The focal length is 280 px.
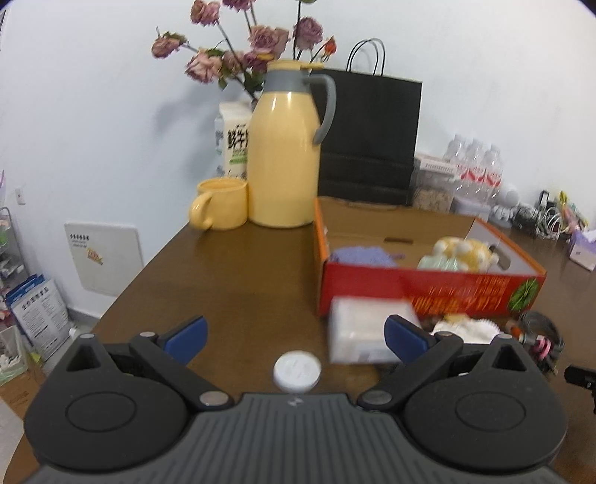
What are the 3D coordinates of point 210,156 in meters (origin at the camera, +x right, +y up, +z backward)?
(-0.243, 0.261, -0.730)

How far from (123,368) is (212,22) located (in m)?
0.631

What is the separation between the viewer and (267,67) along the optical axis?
447 mm

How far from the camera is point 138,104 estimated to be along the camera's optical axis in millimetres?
663

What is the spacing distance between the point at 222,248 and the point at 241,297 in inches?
5.29

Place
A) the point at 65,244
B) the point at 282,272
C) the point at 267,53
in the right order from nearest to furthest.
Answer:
the point at 282,272
the point at 267,53
the point at 65,244

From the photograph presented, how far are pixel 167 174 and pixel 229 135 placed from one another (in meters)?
0.345

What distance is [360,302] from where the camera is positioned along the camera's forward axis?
0.883ft

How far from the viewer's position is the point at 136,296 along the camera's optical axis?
1.025 ft

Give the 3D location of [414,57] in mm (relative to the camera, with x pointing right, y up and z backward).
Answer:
(311, 506, -557)

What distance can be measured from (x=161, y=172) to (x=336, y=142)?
53.2cm

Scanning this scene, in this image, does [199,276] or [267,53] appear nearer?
[199,276]

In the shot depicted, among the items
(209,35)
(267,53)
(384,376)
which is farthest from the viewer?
(209,35)

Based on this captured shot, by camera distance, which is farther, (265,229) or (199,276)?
(265,229)

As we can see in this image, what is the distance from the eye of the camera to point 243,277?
0.372 meters

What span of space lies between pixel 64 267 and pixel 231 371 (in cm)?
128.2

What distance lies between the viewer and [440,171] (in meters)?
0.545

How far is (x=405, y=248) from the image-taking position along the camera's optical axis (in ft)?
1.567

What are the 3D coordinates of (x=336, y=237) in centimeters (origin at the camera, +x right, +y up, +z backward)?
(7.1, 2.0, -49.2)

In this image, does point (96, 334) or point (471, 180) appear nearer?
point (96, 334)

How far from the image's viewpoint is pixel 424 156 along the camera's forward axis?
61.5 cm

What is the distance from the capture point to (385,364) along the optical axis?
0.804 ft

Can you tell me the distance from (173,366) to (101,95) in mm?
991
